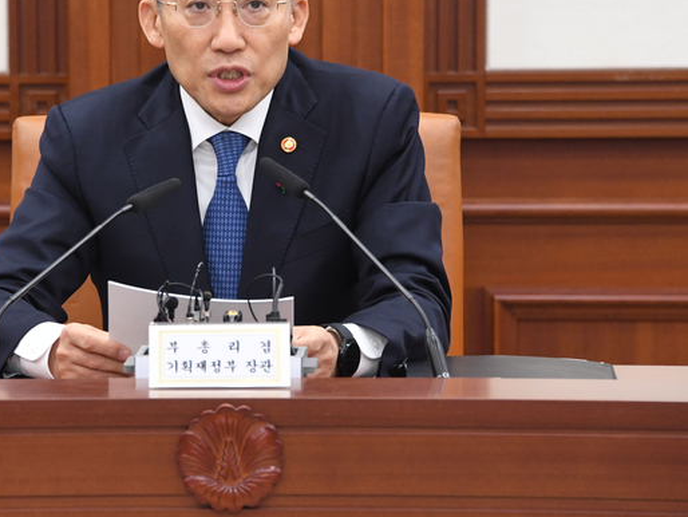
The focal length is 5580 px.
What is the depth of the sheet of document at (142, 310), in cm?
555.6
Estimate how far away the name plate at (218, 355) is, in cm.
538.7
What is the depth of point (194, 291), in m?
5.499
